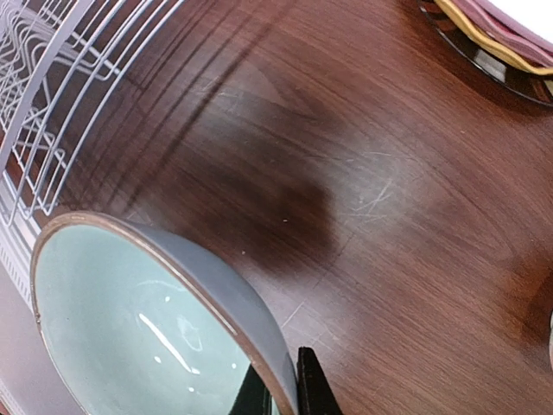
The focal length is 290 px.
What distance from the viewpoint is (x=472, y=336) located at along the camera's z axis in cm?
19.1

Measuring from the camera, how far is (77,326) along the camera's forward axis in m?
0.10

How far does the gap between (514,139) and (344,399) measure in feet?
0.86

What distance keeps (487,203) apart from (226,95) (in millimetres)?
228

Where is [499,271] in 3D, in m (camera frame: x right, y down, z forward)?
(0.177, 0.053, 0.187)

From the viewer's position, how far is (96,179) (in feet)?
0.85

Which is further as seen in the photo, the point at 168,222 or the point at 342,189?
the point at 168,222

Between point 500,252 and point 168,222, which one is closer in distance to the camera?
point 500,252

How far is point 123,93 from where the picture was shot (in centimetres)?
25.2

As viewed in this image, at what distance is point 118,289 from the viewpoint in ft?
0.36

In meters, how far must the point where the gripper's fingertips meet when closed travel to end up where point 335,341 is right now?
0.14

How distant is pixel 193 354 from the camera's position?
114 millimetres

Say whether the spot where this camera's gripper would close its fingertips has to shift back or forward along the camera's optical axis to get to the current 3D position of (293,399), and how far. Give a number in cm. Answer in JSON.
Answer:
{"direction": "back", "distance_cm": 2.9}

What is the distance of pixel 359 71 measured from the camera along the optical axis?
0.683 feet

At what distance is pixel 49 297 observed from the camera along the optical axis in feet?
0.30

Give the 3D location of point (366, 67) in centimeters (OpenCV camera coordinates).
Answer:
(6.8, -10.9, 20.7)

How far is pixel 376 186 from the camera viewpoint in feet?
0.68

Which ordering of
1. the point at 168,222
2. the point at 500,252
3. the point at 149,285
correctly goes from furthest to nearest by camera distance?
1. the point at 168,222
2. the point at 500,252
3. the point at 149,285

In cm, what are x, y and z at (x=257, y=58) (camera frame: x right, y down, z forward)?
(-1.9, -12.3, 22.4)

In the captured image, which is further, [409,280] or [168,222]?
[168,222]

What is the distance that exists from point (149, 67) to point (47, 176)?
7.36 inches

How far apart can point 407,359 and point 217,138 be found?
0.24 metres

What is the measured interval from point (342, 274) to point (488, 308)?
13.1cm

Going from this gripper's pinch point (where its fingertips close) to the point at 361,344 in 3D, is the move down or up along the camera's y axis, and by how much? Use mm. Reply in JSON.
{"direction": "down", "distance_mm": 56}

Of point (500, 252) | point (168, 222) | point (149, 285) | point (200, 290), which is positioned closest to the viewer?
point (200, 290)

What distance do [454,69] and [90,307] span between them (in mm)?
287

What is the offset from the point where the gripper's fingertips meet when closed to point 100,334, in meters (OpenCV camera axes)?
(-0.084, 0.004, 0.016)
